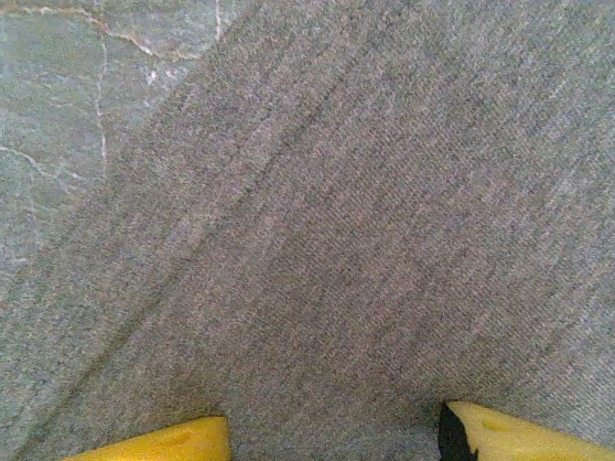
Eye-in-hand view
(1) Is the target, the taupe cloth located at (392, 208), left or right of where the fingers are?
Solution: right
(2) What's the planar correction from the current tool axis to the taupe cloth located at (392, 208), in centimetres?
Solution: right: 1 cm; up: 4 cm
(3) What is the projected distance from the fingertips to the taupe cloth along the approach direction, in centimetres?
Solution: 2 cm
